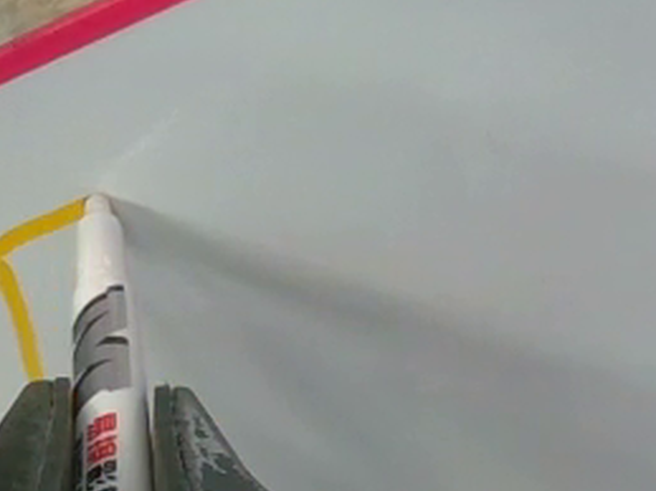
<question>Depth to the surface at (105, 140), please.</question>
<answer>18.5cm</answer>
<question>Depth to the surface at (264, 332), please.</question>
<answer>20.0cm</answer>
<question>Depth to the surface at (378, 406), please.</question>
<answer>20.5cm</answer>
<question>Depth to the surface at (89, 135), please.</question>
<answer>18.5cm</answer>
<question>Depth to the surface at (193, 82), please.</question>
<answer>18.2cm</answer>
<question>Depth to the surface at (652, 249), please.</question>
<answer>19.3cm</answer>
